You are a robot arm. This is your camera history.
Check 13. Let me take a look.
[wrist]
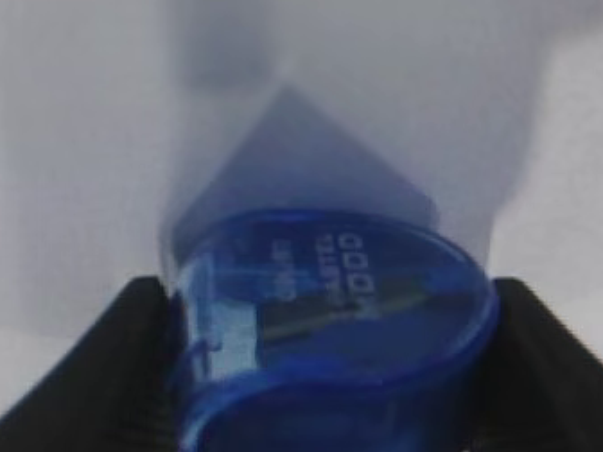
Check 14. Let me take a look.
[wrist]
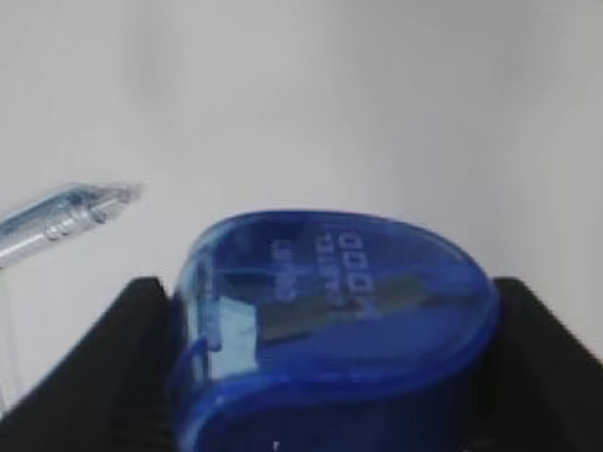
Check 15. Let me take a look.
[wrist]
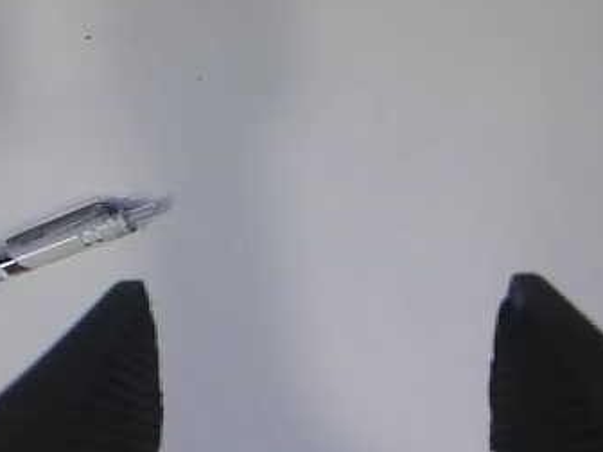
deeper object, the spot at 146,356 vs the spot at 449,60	the spot at 449,60
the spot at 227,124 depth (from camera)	344 mm
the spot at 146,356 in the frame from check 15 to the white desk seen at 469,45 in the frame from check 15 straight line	251 mm
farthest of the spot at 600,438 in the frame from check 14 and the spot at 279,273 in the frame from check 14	the spot at 279,273 in the frame from check 14
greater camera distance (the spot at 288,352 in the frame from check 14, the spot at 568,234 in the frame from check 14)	the spot at 568,234 in the frame from check 14
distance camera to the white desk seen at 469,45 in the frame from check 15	335 mm
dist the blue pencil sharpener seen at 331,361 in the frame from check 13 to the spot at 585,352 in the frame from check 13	27 mm
